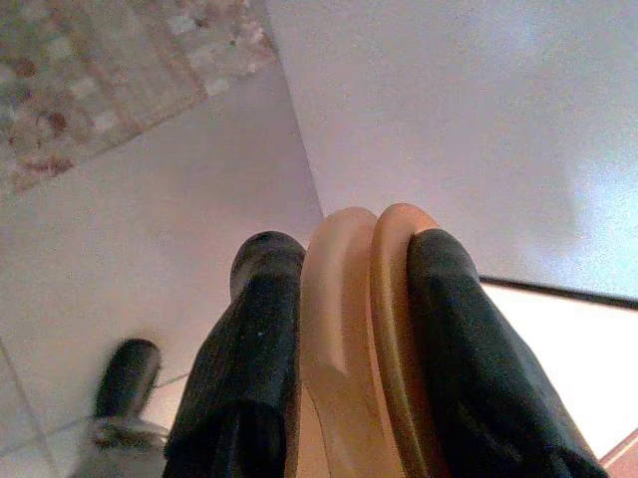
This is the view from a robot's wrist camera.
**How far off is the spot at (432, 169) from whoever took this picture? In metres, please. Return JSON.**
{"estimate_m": 0.425}

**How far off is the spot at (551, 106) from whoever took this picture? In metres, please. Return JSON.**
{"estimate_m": 0.296}

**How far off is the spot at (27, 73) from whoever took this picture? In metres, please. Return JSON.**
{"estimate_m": 0.529}

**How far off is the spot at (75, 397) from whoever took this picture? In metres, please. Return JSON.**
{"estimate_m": 0.564}

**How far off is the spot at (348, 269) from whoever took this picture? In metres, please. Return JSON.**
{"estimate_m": 0.081}

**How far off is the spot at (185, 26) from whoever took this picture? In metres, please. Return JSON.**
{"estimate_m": 0.599}

